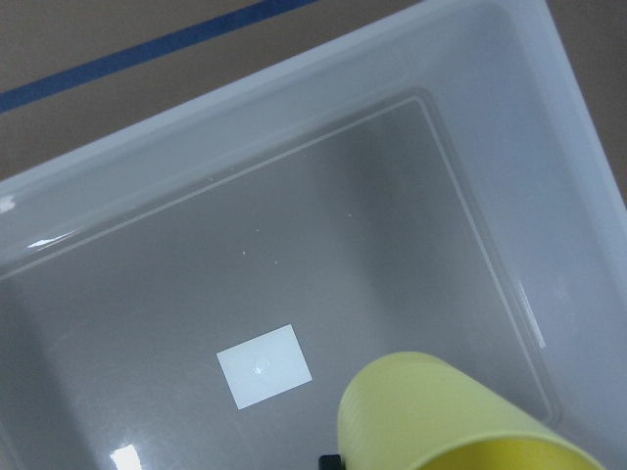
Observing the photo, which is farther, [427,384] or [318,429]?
[318,429]

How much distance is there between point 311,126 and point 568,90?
5.18 inches

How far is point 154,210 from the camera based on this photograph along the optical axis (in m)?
0.25

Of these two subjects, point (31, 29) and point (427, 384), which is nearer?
point (427, 384)

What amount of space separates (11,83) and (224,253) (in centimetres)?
14.8

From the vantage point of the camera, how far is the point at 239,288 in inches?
10.15

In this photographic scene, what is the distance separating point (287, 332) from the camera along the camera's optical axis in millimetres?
260

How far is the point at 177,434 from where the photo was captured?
258 millimetres

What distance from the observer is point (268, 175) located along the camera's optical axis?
256mm

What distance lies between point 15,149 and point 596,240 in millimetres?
290

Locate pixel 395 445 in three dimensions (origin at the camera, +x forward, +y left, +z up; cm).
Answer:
(12.6, -2.3, -5.8)

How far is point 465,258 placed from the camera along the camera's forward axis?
0.27 meters

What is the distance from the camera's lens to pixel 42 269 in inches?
9.81

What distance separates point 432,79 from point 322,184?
0.09 metres

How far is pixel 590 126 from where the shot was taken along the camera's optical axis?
0.17 m

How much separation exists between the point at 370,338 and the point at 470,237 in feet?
0.27

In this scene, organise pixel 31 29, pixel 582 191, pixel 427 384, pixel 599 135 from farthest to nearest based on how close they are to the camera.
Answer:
pixel 599 135
pixel 31 29
pixel 582 191
pixel 427 384

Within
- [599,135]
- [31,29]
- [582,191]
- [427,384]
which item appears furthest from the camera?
[599,135]

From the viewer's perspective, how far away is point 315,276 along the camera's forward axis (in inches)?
10.26

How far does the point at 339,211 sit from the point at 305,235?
2.4 centimetres

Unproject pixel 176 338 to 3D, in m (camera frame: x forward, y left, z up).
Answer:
(0.256, 0.077, -0.057)

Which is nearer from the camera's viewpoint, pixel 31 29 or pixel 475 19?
pixel 475 19

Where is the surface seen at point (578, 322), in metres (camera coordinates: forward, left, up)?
(0.236, -0.137, -0.044)
